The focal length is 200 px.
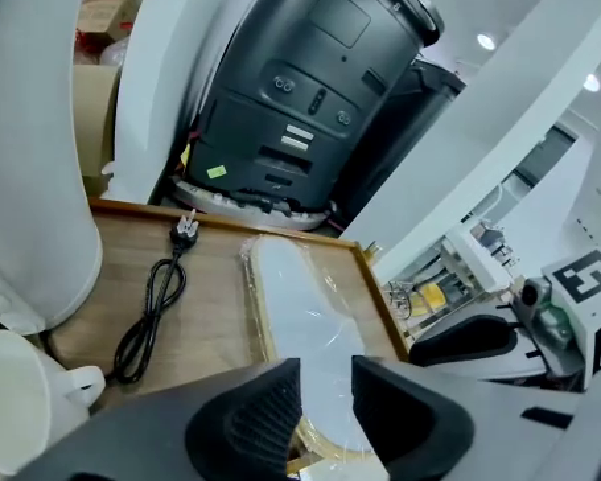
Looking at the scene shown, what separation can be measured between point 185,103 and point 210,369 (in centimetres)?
95.3

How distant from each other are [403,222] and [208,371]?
2.196 feet

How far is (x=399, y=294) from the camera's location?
44.91 inches

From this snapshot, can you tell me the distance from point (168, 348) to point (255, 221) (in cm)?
66.0

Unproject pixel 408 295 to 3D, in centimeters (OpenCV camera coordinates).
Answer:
(72.3, 36.0, 117.5)

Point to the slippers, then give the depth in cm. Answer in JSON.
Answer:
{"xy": [303, 309], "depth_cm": 21.5}

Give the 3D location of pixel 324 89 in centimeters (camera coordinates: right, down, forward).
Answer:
(6.0, -46.5, 54.0)

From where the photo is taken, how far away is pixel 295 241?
1.036 ft

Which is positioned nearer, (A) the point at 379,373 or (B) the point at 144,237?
(A) the point at 379,373

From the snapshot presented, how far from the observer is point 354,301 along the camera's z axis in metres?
0.293

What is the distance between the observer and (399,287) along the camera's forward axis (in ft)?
3.890

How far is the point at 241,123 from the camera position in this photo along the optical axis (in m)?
0.567

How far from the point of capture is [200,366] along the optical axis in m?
0.155

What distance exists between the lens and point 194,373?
0.149m

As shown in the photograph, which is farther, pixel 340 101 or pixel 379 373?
pixel 340 101

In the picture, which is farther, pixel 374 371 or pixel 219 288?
pixel 219 288

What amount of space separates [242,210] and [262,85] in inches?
16.60

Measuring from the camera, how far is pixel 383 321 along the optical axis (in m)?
0.287

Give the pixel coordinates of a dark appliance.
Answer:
[303,79]
